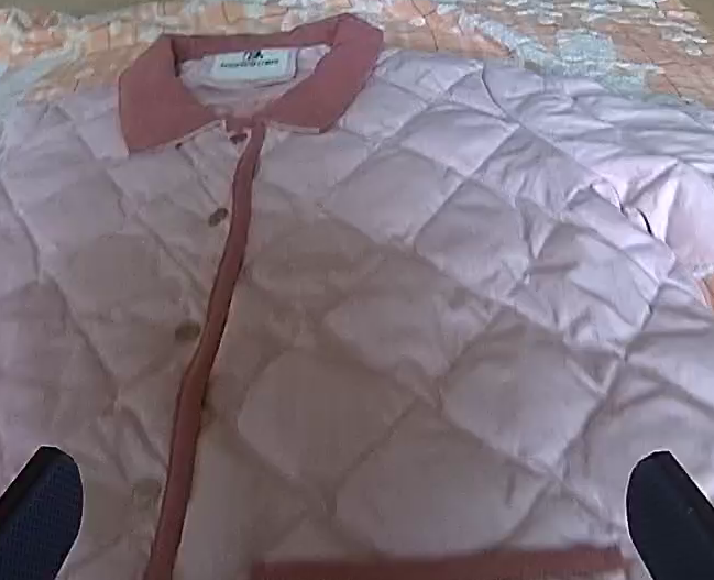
What's the depth of pixel (689, 212) in this frame? A rough figure will do.
Approximately 34 cm.
distance from camera to pixel (56, 141)? A rough figure will do.
Approximately 51 cm.
Tell me how far into the scene pixel (223, 121) sits, measured from the camera. A rough figure will do.
Approximately 50 cm.
Distance of pixel (459, 153) from the lens? A rough figure will do.
Approximately 43 cm.
What distance separates pixel (486, 346) from the camera? A rough figure will do.
Approximately 32 cm.
Has pixel (96, 453) got more than 20 cm of space between it and the camera? (yes/no)
Yes.
